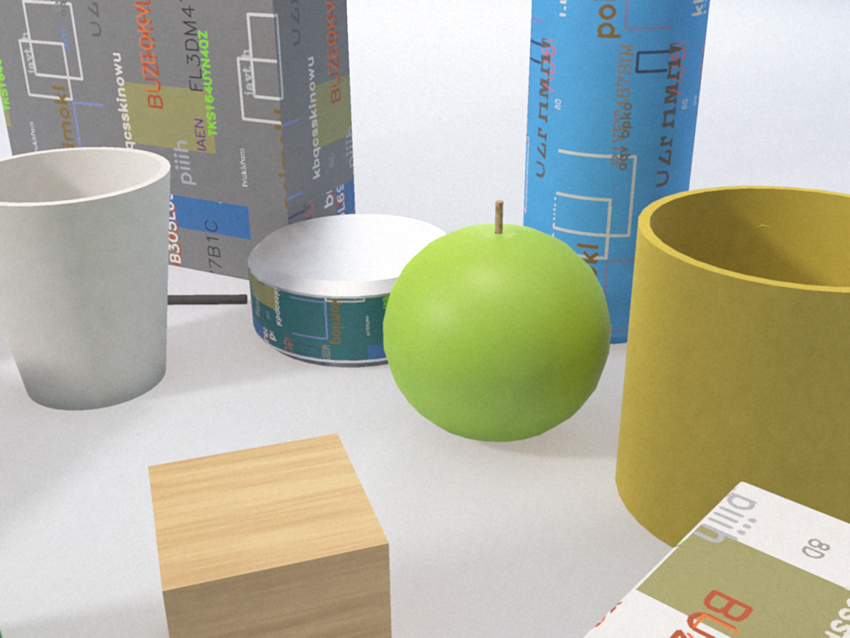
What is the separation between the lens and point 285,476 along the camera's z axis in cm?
21.3

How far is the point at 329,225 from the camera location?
399 mm

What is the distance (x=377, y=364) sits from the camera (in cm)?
35.6

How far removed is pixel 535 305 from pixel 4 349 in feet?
0.728

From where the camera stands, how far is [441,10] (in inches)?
53.77

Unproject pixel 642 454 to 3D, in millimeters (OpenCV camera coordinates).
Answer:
(60, 37, 261)

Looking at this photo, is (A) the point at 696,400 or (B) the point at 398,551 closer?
(A) the point at 696,400

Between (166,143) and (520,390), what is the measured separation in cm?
23.2

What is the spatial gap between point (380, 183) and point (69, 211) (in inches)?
11.82

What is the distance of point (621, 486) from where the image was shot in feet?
0.913

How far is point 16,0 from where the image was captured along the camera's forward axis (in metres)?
0.434

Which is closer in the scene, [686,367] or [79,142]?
[686,367]

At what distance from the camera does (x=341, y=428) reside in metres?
0.317

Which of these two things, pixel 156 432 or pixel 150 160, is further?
pixel 150 160

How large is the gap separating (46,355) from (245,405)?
68 mm

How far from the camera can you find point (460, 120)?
729mm

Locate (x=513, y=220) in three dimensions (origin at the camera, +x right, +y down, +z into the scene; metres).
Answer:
(0.048, -0.053, 0.511)
